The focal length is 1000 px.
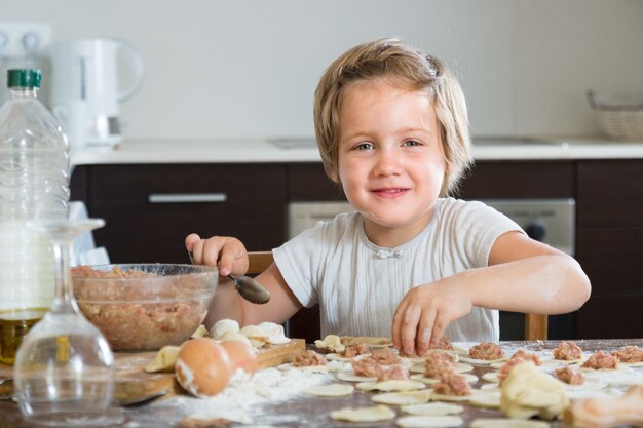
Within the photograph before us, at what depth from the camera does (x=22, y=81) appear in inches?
43.0

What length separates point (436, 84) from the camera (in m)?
1.54

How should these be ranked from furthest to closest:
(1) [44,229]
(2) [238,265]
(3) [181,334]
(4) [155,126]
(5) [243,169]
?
(4) [155,126] → (5) [243,169] → (2) [238,265] → (3) [181,334] → (1) [44,229]

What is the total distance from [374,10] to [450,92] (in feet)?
6.18

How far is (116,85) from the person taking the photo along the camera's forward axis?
3203 mm

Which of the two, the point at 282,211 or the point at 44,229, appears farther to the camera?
the point at 282,211

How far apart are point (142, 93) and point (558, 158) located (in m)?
1.38

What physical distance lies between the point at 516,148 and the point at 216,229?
2.89 feet

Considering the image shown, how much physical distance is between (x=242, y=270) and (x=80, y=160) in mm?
1413

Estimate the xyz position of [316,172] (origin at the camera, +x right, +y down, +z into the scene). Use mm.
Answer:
(-13, -116, 2828)

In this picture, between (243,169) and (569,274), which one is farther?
(243,169)

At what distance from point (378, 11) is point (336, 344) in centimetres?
234

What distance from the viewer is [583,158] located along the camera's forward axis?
9.39ft

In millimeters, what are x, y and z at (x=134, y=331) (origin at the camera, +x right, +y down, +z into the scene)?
(-204, 128, 1096)

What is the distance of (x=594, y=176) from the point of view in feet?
9.43

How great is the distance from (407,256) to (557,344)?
1.38ft

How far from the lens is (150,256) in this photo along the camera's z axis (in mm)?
2859

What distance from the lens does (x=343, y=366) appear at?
1089 millimetres

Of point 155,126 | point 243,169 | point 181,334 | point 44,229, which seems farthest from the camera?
point 155,126

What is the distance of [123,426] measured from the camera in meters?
0.88

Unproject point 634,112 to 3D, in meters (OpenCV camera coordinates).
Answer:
(0.97, -0.32, 3.12)

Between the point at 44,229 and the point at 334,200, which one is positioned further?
the point at 334,200

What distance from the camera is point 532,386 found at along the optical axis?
35.0 inches
